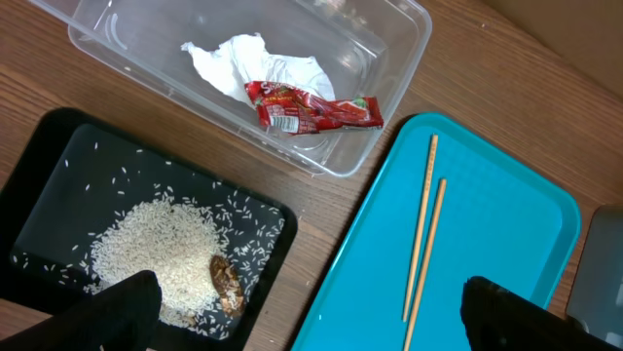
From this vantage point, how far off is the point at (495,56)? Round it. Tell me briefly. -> The range from the camera to the point at (495,56) is 17 in.
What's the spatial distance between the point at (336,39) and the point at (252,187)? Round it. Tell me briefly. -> The distance separating the point at (336,39) and the point at (252,187) is roughly 8 in.
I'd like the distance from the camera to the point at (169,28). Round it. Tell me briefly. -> Measured from the camera, the point at (169,28) is 14 in away.
